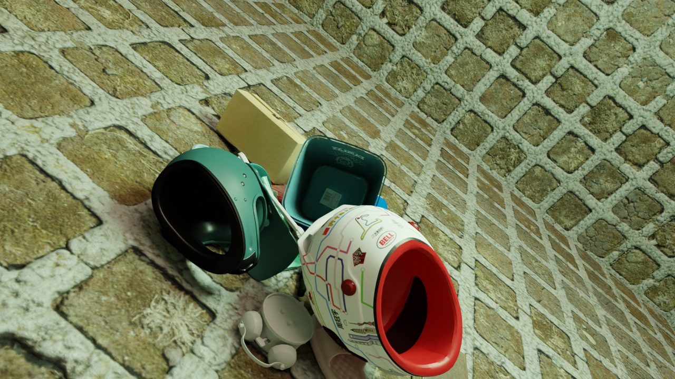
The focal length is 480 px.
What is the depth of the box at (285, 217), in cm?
103.1
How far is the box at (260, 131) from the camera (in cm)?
123.8
